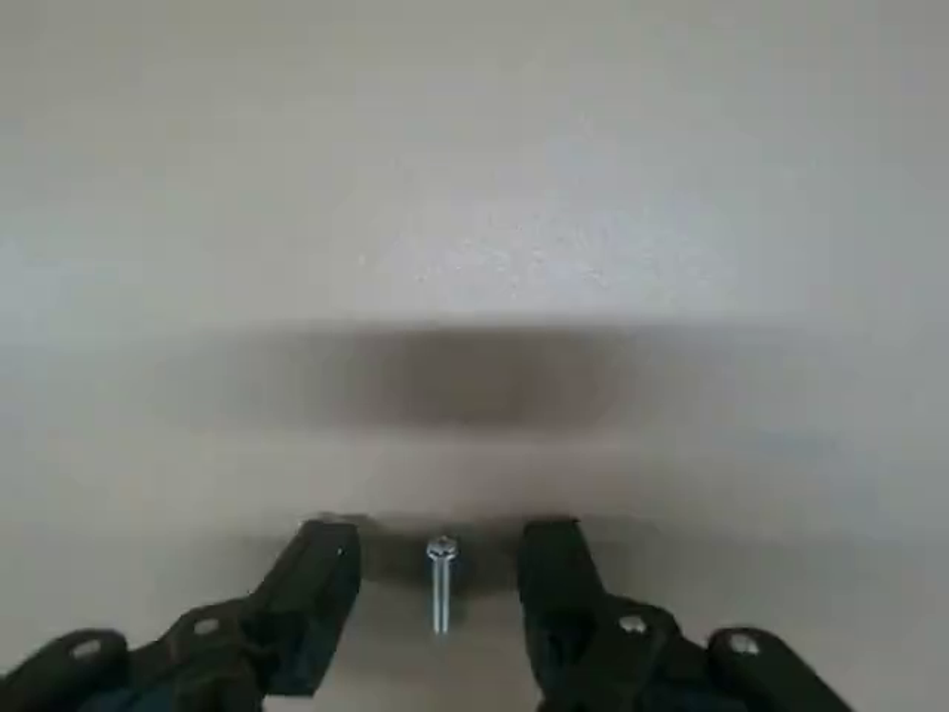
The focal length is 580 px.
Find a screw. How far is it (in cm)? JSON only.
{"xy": [441, 592], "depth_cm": 16.3}
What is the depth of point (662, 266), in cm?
15.5
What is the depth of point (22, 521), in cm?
17.4
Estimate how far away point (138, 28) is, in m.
0.159
